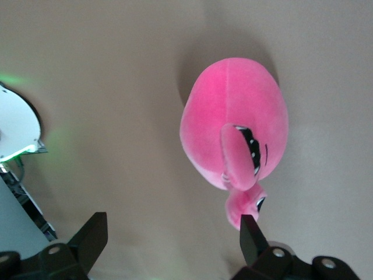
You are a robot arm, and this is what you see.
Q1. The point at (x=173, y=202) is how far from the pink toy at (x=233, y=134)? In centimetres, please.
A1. approximately 34.9 cm

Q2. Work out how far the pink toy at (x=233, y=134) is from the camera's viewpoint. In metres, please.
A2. approximately 0.203 m

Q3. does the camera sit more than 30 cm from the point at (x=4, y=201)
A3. yes

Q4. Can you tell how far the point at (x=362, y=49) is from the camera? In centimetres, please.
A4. approximately 27.3 cm

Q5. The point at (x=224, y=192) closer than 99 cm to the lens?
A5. yes

